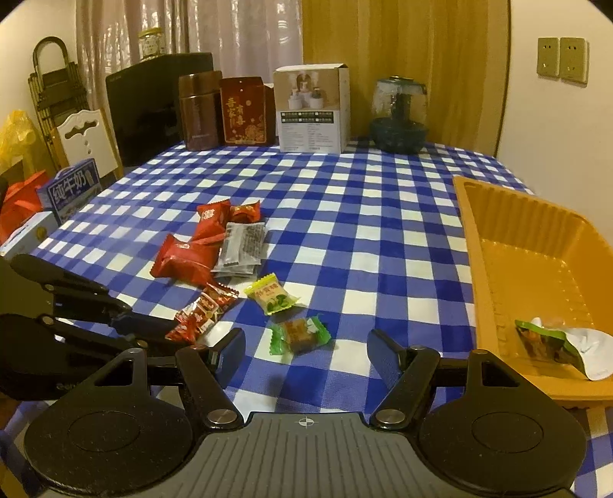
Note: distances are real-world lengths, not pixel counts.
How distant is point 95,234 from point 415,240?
44.3cm

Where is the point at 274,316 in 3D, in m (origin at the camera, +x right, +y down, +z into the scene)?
(-0.025, 0.042, 0.229)

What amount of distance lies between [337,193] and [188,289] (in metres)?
0.25

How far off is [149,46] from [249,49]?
72.1cm

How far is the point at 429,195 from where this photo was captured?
0.40 m

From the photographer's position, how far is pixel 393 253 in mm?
291

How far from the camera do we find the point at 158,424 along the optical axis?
0.05 metres

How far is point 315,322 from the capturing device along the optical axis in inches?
8.08

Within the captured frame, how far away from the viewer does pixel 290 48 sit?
3.902ft

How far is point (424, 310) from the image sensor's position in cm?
22.7

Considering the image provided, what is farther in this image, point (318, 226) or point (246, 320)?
point (318, 226)

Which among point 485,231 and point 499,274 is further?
point 485,231

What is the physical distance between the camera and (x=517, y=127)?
0.47 meters

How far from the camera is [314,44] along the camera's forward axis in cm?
52.5

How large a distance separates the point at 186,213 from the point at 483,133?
704mm

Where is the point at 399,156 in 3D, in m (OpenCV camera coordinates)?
(0.197, -0.227, 0.547)

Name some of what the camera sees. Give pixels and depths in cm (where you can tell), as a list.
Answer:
- white box (312, 109): 50.9 cm
- glass jar (399, 115)
- green candy (299, 334): 19.8 cm
- orange tray (536, 268): 25.8 cm
- green-and-white packet (559, 345)

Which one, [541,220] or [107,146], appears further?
[107,146]
